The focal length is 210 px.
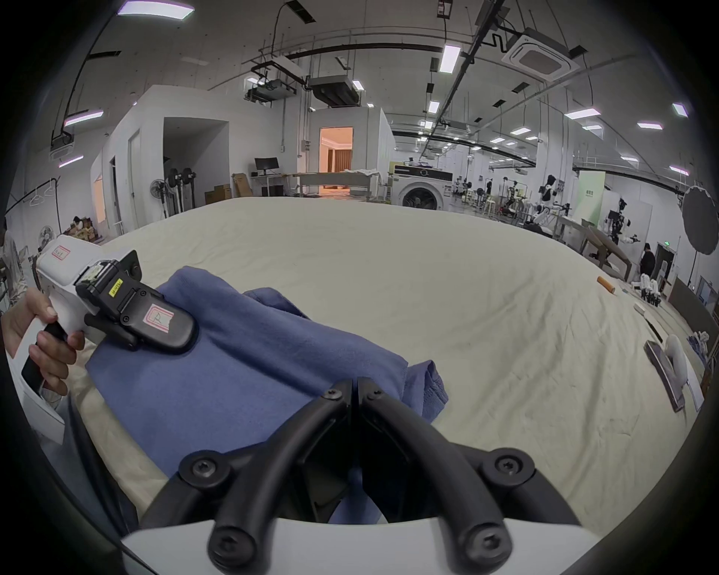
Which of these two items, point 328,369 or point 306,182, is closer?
point 328,369

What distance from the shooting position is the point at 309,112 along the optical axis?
5.392m

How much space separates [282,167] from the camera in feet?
19.261

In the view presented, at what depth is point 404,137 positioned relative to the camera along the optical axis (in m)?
6.597

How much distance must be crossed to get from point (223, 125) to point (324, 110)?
3.382m

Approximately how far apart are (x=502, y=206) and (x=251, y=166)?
27.806ft

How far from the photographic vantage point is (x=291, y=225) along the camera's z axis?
0.515m

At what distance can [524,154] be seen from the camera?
550.9 centimetres

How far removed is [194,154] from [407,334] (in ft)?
23.557

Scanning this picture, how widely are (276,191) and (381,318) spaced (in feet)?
21.685

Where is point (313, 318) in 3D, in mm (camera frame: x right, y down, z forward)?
(-47, 31, 213)

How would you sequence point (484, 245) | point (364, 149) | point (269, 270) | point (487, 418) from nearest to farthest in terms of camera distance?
point (487, 418), point (269, 270), point (484, 245), point (364, 149)

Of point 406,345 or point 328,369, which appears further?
point 406,345

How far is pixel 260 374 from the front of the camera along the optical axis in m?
0.123

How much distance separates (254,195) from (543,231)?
7508mm

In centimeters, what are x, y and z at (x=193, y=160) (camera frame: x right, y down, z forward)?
(-476.7, -365.1, 411.2)

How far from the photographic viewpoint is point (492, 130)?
5.650 metres

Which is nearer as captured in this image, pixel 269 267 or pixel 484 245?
pixel 269 267

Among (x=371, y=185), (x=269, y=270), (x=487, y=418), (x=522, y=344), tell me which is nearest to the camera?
(x=487, y=418)

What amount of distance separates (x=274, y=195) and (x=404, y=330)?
6524 mm

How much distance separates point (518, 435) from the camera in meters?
0.099

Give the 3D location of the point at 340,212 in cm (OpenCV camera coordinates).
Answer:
(-6.4, -24.9, 67.5)

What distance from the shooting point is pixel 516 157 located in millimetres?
5601
